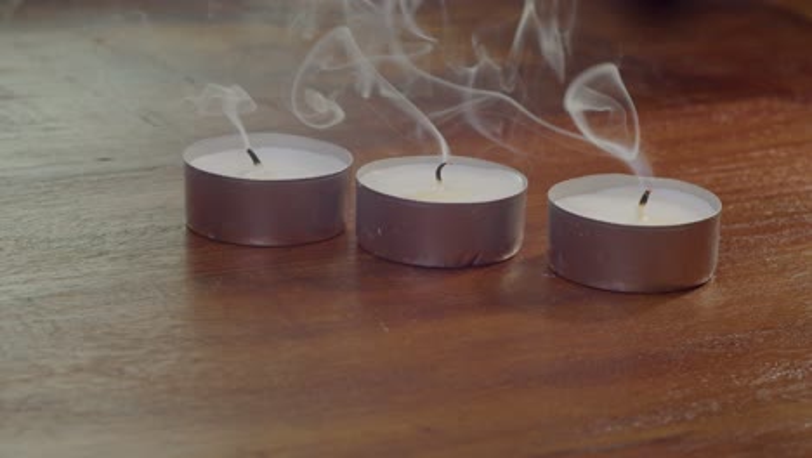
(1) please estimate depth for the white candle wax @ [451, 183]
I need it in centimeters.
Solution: 53.7 cm
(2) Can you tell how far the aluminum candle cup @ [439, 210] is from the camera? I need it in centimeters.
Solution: 51.6 cm
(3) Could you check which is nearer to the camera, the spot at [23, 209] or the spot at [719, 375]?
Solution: the spot at [719, 375]
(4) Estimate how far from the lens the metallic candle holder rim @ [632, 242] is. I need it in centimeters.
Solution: 50.9 cm
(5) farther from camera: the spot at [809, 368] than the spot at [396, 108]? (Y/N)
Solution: N
